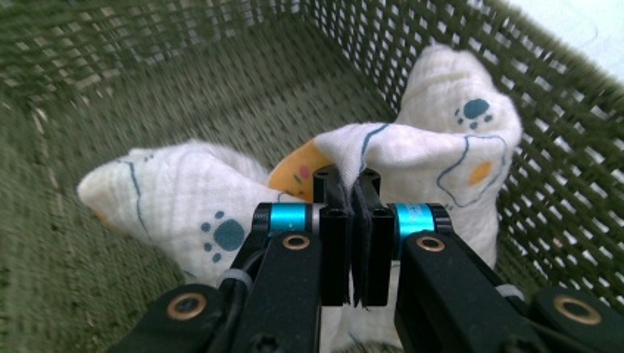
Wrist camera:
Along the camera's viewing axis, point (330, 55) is 289 mm out.
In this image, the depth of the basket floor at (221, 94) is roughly 261 mm.
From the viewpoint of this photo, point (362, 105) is 262 mm away.
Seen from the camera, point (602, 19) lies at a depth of 345 mm.
